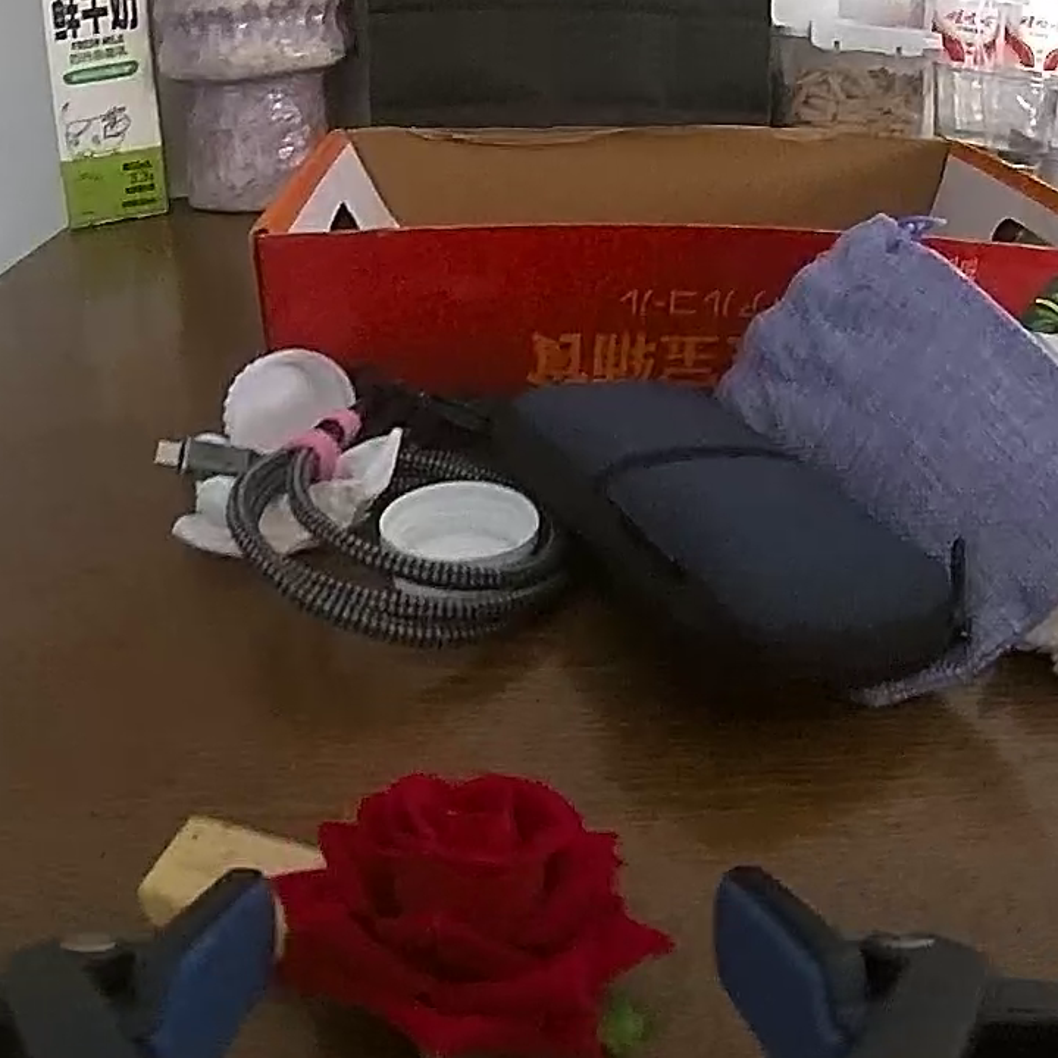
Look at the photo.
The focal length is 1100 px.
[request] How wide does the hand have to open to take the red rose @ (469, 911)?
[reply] approx. 5.1 centimetres
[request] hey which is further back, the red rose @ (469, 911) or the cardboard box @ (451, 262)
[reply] the cardboard box
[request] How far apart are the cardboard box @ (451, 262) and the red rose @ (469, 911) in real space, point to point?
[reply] approx. 23.5 centimetres
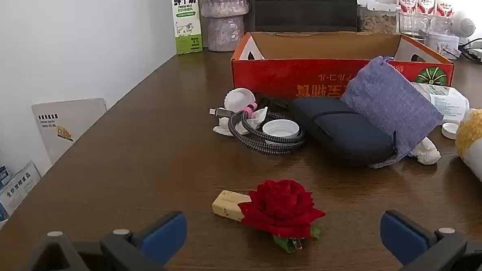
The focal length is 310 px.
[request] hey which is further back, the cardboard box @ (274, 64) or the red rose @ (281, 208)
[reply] the cardboard box
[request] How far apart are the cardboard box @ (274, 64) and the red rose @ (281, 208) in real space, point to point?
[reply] approx. 23.9 centimetres
